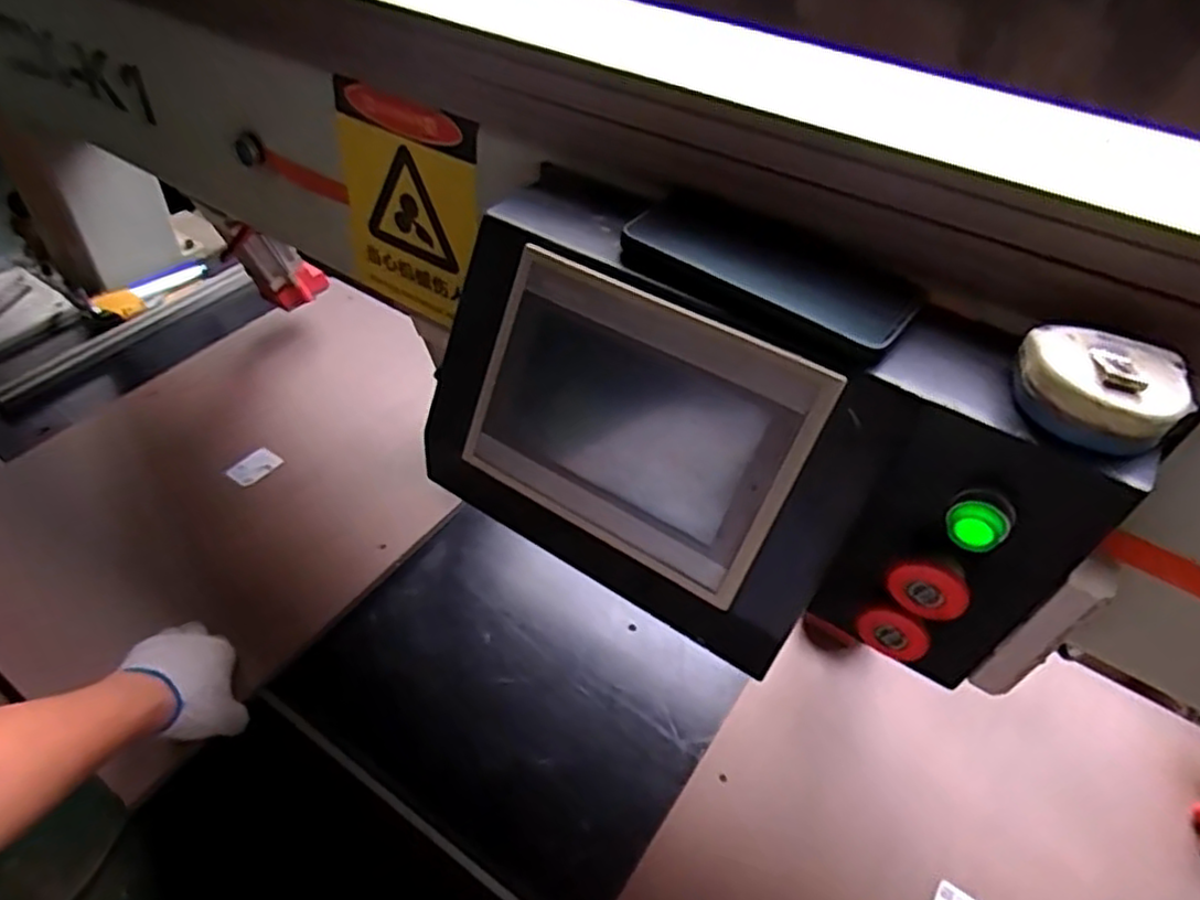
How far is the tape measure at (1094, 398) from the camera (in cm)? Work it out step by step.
Edge pixels: (1015, 360), (1197, 410)
True size ≈ 8.8 cm
Size in the image = sqrt((1197 - 1015)^2 + (410 - 360)^2) = 189 px
Focal length ≈ 740 px
Depth = focal length * true size / size in the image = 740 * 8.8 / 189 = 34.5 cm
